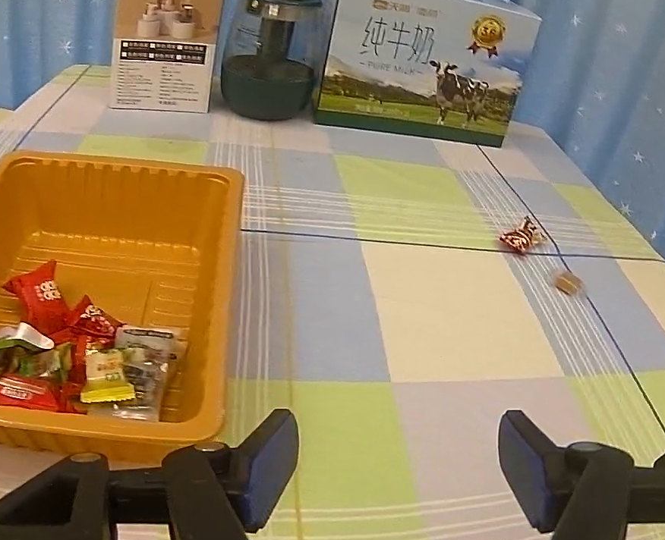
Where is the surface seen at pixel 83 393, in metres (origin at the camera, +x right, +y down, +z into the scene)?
(-0.144, 0.069, 0.298)

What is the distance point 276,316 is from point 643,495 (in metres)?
0.362

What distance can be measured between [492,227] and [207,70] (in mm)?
399

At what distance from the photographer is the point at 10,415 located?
238 mm

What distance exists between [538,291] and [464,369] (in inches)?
5.83

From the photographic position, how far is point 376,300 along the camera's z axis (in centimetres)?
46.1

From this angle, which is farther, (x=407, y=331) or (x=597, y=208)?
(x=597, y=208)

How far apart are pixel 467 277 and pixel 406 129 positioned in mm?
313

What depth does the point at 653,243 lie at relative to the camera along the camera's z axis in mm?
1009

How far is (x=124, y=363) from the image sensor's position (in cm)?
33.1

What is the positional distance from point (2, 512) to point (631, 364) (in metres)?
0.491

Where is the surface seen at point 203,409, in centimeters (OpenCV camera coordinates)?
(-6.3, 6.7, 26.5)

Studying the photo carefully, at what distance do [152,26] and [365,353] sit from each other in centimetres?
48.6

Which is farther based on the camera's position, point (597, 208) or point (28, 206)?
point (597, 208)

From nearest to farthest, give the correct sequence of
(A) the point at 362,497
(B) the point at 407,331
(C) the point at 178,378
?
(A) the point at 362,497 → (C) the point at 178,378 → (B) the point at 407,331

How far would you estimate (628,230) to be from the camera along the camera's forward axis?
65.0 centimetres

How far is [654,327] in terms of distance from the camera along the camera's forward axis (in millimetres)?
494

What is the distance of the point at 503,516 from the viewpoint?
31.1cm

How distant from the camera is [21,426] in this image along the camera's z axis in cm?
23.7

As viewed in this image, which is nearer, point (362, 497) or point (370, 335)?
point (362, 497)

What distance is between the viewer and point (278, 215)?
0.538 meters

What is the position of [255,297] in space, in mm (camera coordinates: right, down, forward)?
(-60, 21, 440)

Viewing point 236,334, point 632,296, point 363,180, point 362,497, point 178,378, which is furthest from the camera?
point 363,180
